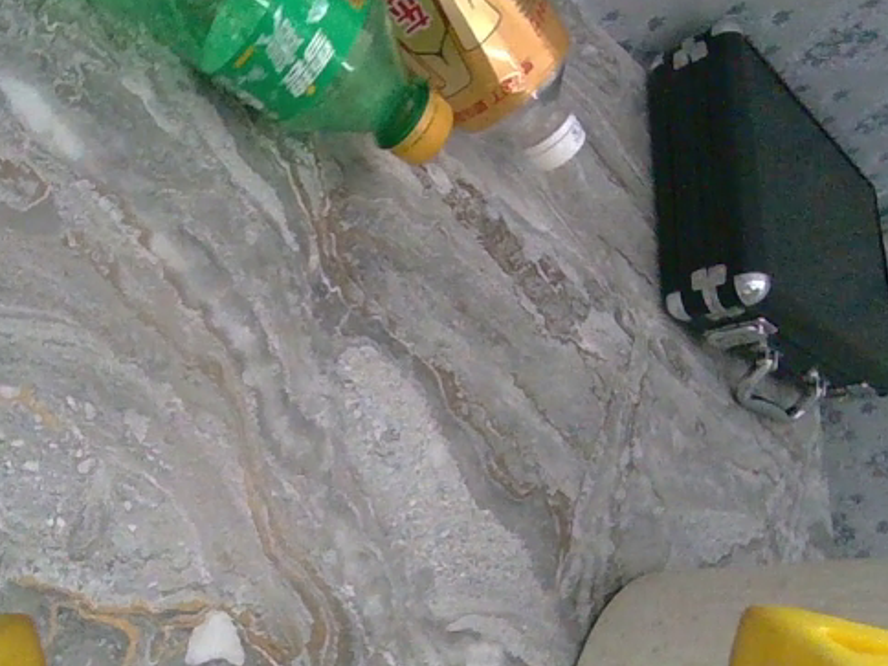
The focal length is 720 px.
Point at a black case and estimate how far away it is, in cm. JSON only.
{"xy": [769, 222], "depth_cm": 45.7}
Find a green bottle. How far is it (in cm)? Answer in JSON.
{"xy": [276, 17], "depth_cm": 23.3}
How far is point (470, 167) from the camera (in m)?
0.372
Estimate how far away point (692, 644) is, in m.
0.313
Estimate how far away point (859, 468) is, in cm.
69.3
